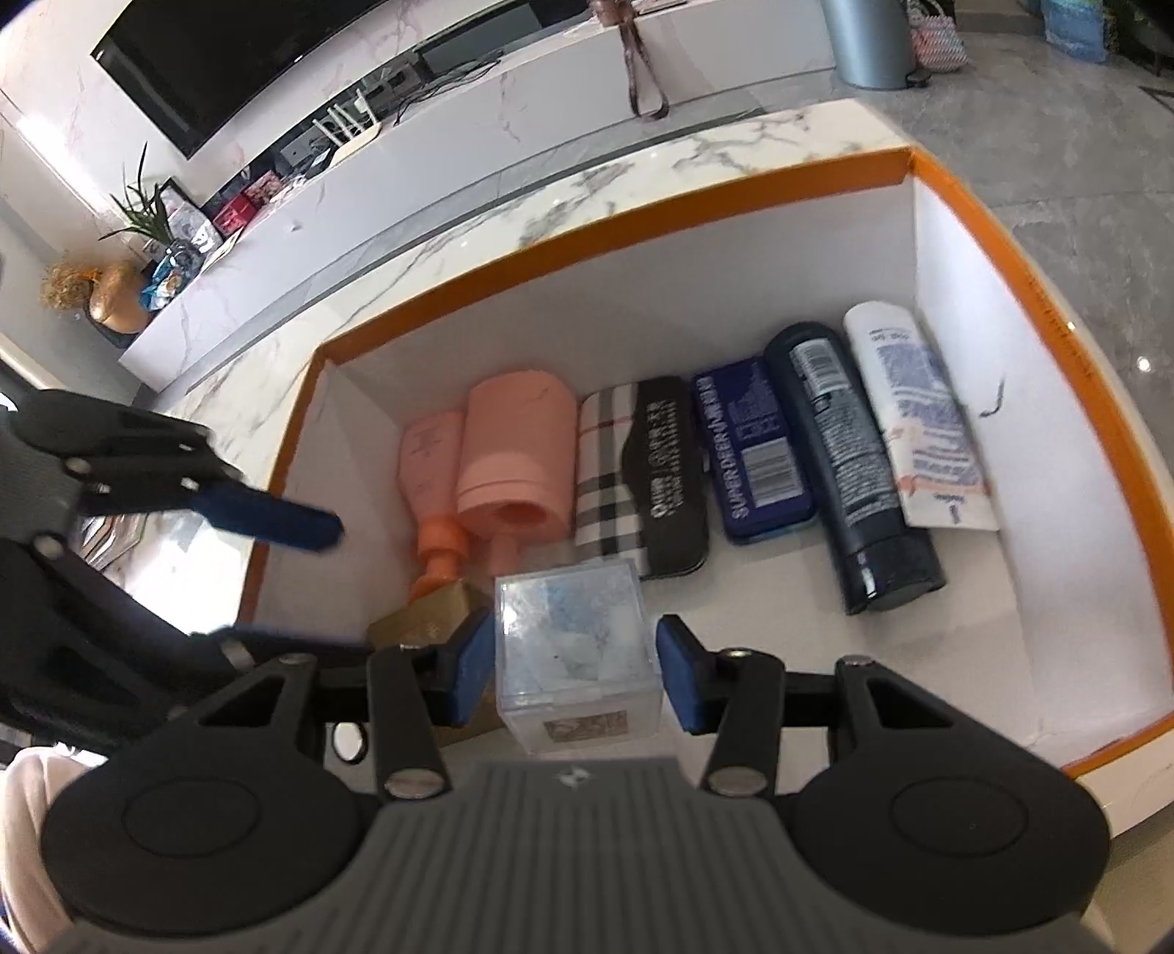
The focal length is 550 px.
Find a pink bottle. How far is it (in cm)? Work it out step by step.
Pixel: (515, 488)
Edges: (460, 471), (574, 475)
Size in the image = sqrt((574 - 460)**2 + (475 - 471)**2) = 114 px
Actual size ~ 5.4 cm
Depth = focal length * actual size / size in the image = 550 * 5.4 / 114 = 26.1 cm
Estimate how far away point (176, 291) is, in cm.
175.5
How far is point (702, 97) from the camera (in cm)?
130.8
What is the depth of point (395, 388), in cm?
28.3
